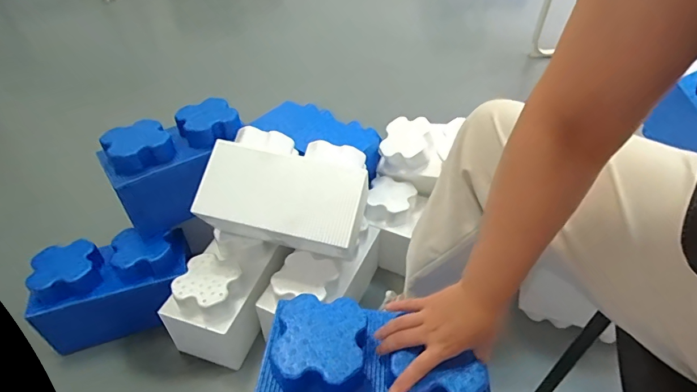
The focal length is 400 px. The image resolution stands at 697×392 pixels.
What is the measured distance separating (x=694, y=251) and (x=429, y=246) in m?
0.379

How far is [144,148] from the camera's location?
2.590 feet

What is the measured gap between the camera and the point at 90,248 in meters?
0.845

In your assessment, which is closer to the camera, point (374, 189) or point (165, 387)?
point (165, 387)

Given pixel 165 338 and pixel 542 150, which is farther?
pixel 165 338

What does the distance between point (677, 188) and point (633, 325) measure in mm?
154

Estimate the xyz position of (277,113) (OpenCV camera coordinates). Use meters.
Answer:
(-0.182, -0.212, 1.036)

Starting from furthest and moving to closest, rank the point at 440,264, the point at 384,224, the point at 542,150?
the point at 384,224
the point at 440,264
the point at 542,150

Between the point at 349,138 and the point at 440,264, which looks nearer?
the point at 440,264

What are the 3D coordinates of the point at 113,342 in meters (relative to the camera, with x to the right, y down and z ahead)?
(-0.522, 0.326, 0.900)

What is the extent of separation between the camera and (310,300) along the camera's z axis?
0.552 metres

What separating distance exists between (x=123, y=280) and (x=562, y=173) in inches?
33.19

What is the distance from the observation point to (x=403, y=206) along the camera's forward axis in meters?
0.947

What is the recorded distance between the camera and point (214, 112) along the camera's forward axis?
882 mm

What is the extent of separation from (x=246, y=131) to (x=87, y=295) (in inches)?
17.96

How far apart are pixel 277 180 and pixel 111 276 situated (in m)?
0.420

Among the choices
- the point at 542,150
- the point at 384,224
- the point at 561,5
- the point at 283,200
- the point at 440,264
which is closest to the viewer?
the point at 542,150

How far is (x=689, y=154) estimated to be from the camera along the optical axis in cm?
45.0

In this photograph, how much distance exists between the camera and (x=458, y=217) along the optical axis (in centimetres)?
62.2

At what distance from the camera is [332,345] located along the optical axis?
507 mm

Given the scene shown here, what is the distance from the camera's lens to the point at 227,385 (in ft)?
2.722

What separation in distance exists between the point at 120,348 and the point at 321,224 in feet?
1.850

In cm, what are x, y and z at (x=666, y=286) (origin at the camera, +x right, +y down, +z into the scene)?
(29.7, 8.5, 37.9)
